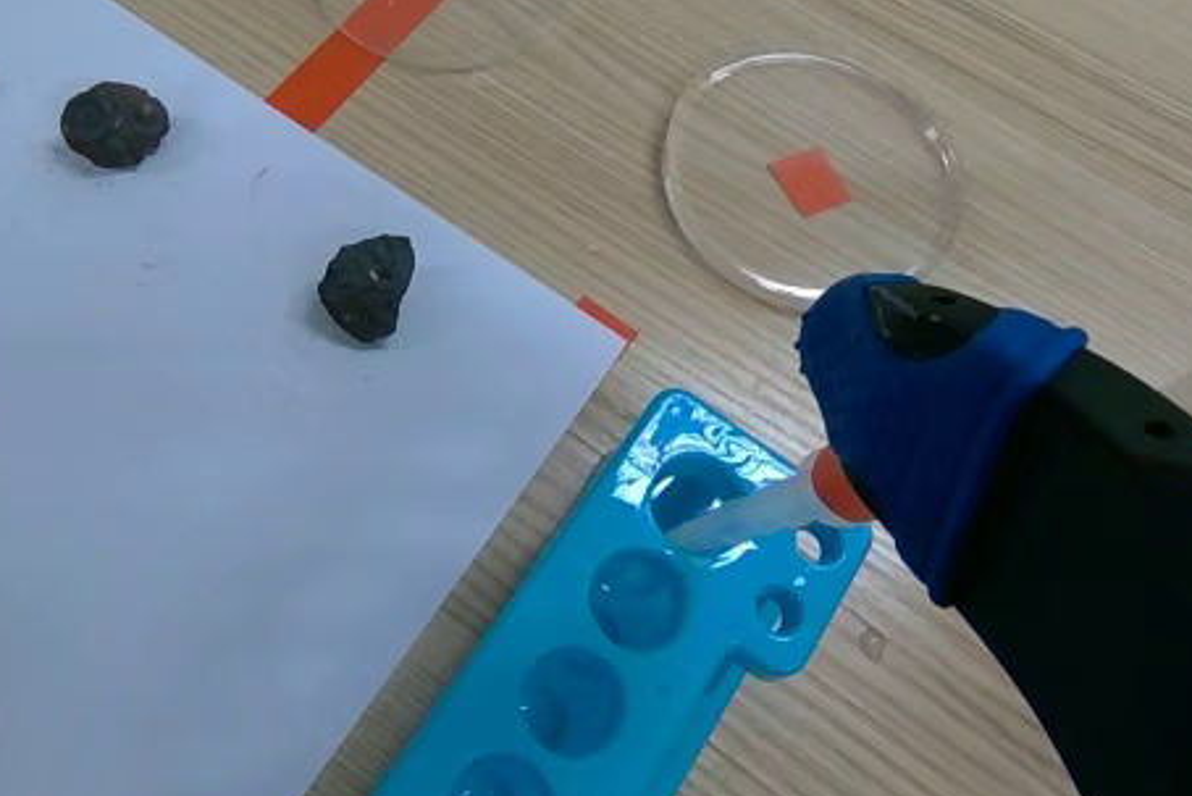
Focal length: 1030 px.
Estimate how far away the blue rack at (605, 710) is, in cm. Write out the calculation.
Real size ≈ 5.0 cm
Opposite edges: (479, 646), (679, 786)
Size in pixels = √((679 − 479)² + (786 − 646)²) = 244 px
Depth = focal length × real size ÷ size in pixels = 1030 × 5.0 ÷ 244 = 21.1 cm
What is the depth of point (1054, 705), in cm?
8.3
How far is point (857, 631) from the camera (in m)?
0.25
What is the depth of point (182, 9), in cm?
32.4
